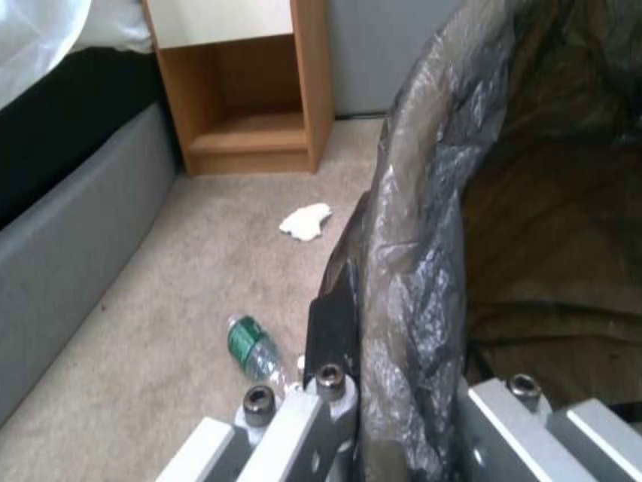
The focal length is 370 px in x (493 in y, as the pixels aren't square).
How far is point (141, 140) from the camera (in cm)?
88.3
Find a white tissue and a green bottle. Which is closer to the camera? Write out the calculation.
White tissue: pixel (305, 221), depth ≈ 86.7 cm
Green bottle: pixel (253, 349), depth ≈ 57.0 cm
Depths: 57.0 < 86.7
Answer: green bottle
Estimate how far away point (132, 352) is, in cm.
65.4
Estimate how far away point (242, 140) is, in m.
1.083
